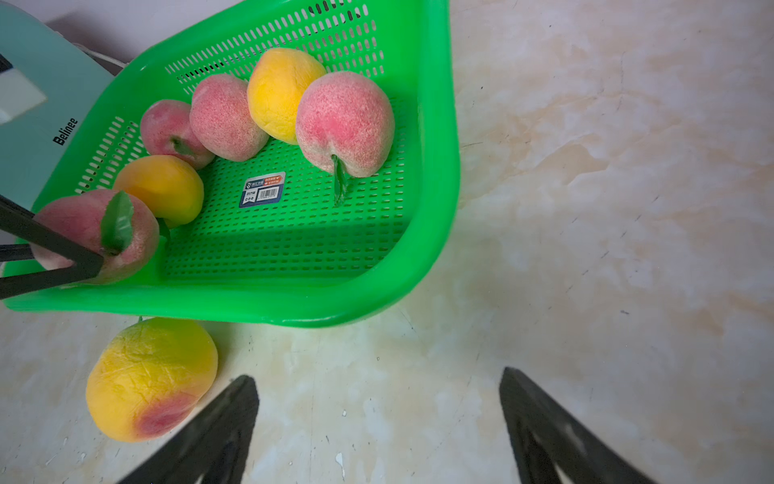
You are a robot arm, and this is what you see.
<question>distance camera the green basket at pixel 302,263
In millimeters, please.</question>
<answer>242 mm</answer>
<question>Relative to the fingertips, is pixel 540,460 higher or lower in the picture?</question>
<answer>lower</answer>
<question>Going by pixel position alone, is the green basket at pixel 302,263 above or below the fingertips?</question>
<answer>above</answer>
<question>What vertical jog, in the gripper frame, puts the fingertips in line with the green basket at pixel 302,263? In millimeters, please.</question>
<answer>down by 41 mm</answer>
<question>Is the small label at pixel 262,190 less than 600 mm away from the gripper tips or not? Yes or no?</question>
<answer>yes</answer>
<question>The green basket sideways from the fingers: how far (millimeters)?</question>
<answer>left by 70 mm</answer>
